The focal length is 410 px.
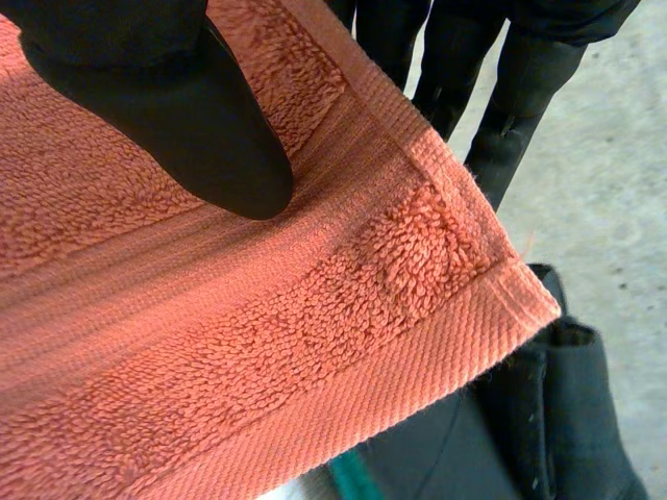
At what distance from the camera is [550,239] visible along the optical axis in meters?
0.558

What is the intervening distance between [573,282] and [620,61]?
10.99 inches

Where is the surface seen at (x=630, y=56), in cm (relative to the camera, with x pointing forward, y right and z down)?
(46.3, 34.2, -21.6)

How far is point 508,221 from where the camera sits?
573mm

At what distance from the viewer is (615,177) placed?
19.83 inches

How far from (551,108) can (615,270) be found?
0.227m

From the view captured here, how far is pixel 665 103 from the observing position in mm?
462

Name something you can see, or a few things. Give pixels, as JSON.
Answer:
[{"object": "dark clothing", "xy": [542, 418]}]

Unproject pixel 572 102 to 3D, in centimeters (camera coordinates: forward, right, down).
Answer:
(49.9, 29.8, -17.7)

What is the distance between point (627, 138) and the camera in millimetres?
486

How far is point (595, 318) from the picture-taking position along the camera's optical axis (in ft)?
1.848

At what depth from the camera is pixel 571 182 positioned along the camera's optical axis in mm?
526

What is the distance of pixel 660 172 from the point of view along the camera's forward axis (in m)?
0.483

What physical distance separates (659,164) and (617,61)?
0.130m

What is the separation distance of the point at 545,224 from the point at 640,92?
0.601 ft
